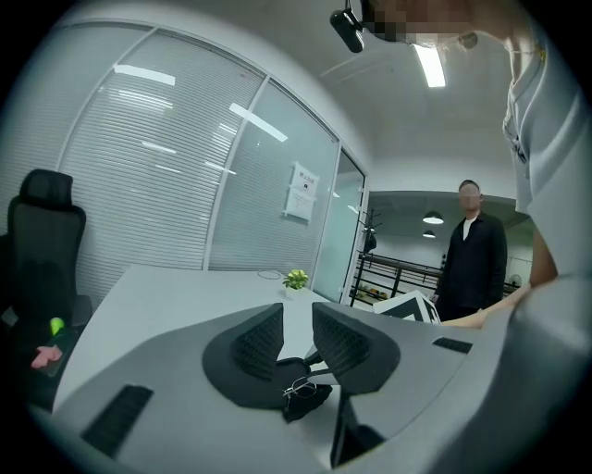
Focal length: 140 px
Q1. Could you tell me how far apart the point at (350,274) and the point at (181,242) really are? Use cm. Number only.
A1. 216.1

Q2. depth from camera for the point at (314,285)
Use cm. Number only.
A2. 162.5

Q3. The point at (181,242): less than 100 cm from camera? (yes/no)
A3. yes

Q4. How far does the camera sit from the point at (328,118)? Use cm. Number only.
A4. 131.5

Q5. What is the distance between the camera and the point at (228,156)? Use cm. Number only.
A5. 76.6

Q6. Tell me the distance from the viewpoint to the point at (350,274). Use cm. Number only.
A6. 210.6

